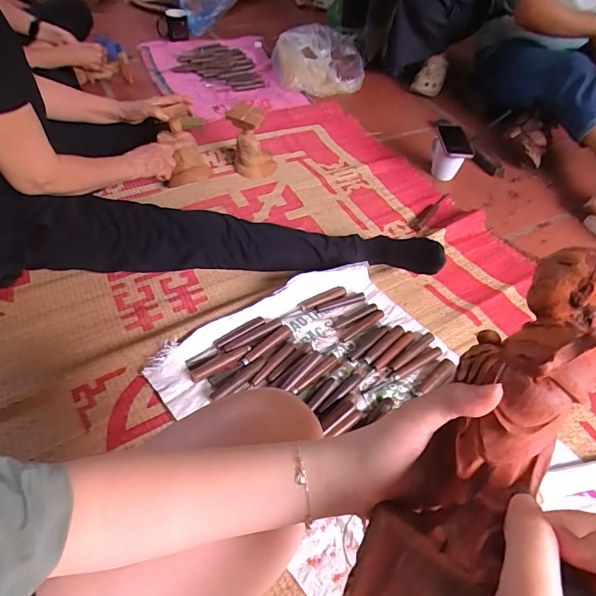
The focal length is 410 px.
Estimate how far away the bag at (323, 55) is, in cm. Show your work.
Opposite edges: (271, 60), (362, 60)
Physical span ≈ 33.1 cm
Span in the image = 362 - 271 = 91 px
Depth = focal length × physical span / span in the image = 410 × 33.1 / 91 = 149.1 cm
